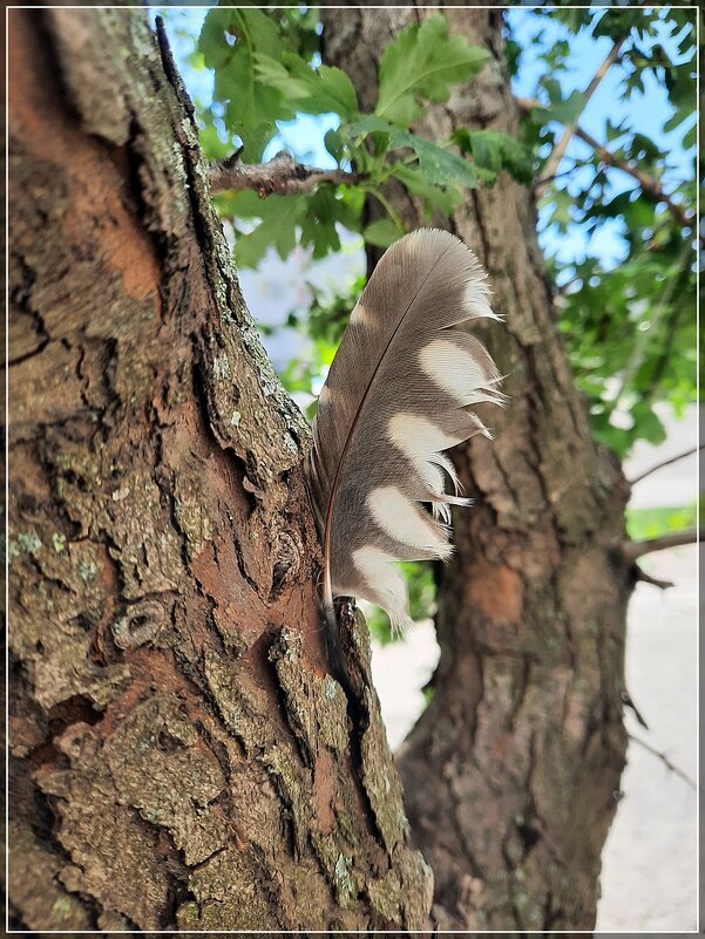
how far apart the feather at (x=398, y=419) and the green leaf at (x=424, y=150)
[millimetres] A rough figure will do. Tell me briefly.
Approximately 85 mm.
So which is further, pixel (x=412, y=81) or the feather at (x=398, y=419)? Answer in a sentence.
The more distant is pixel (x=412, y=81).
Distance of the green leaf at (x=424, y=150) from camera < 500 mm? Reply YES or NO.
YES.
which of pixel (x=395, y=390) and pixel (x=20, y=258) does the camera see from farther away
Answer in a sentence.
I'd go with pixel (x=395, y=390).
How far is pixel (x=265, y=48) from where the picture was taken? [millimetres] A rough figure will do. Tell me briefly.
Maybe 302 mm.
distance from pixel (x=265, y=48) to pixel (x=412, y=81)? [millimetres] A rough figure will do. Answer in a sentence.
The distance is about 54 mm.
